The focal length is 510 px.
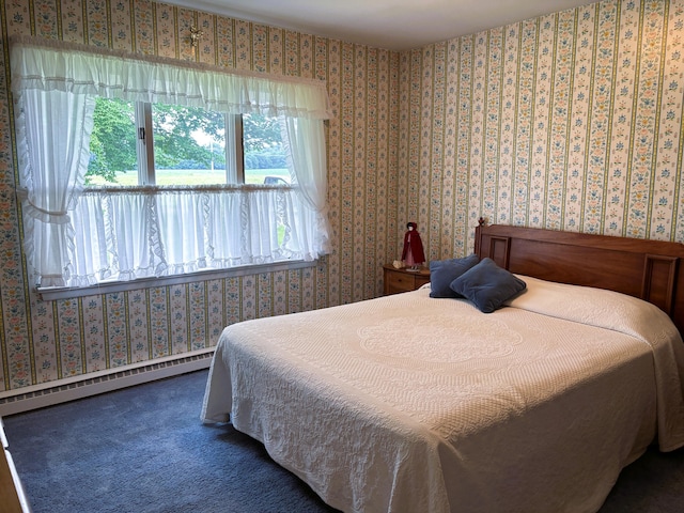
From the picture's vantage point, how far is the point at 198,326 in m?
3.76

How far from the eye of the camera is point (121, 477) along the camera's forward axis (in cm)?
242

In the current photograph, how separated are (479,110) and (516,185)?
68cm

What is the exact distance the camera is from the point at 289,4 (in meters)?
3.29

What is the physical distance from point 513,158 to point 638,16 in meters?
1.14

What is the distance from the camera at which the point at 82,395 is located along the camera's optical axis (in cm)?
326

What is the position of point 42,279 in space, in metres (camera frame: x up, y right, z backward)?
(-0.14, -1.77, -3.01)

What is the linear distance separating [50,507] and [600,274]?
3.23 m

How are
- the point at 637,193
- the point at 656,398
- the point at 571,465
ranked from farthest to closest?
the point at 637,193 → the point at 656,398 → the point at 571,465

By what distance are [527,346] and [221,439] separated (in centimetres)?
167

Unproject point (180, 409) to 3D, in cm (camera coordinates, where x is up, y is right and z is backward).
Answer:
(-93, -99, -311)

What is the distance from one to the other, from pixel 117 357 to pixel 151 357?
23cm

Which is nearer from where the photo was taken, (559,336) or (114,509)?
(114,509)

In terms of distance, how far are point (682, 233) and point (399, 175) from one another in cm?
234

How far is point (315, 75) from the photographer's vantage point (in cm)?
406

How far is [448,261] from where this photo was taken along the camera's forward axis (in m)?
3.66

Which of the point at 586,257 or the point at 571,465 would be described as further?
the point at 586,257

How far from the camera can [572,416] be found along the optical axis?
6.99 ft

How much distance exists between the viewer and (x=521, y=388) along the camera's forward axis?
2.04m

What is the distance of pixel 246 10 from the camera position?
342cm

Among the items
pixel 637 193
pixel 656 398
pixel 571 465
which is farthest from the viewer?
pixel 637 193

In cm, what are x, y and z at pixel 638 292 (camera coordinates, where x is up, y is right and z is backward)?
(-22, 179, -308)

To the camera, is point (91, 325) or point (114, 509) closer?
point (114, 509)
